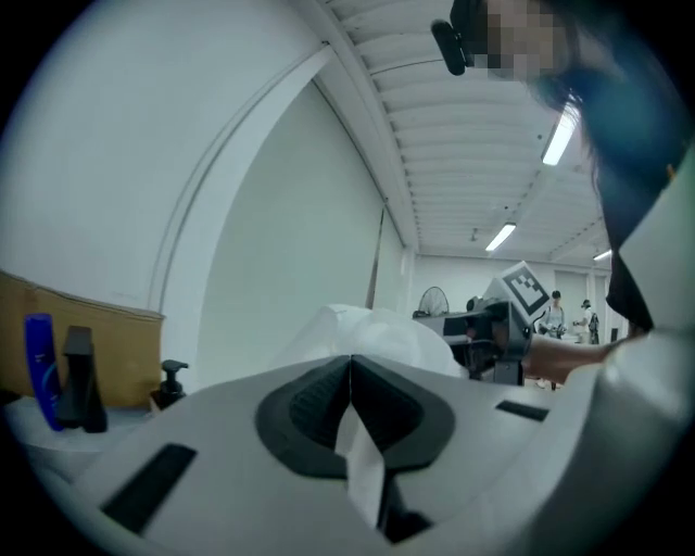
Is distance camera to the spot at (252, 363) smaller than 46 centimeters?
No.
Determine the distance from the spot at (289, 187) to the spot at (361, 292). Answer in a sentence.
The actual distance between the spot at (289, 187) and the spot at (361, 292) is close to 123.6 centimeters.
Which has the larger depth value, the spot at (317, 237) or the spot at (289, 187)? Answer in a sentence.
Measured from the camera, the farther of the spot at (317, 237) and the spot at (289, 187) is the spot at (317, 237).
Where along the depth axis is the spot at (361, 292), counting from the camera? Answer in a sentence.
Measured from the camera, the spot at (361, 292) is 172.0 centimeters away.
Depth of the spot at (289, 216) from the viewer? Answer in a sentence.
The distance between the lens and the spot at (289, 216) is 77.9 centimeters.
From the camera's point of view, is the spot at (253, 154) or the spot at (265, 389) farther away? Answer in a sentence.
Of the spot at (265, 389) and the spot at (253, 154), the one with the larger depth is the spot at (253, 154).
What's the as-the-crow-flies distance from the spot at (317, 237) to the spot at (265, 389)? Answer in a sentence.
The Euclidean distance from the spot at (317, 237) to the spot at (265, 389) measures 100.5 centimeters.
